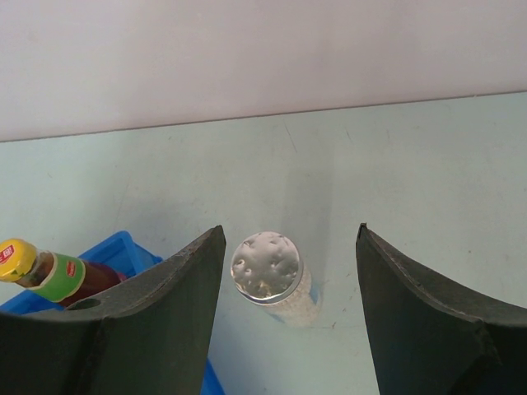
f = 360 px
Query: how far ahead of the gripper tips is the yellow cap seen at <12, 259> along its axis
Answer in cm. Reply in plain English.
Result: 5.2 cm forward.
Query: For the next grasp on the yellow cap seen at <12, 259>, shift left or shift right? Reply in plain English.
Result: Left, judging by the image.
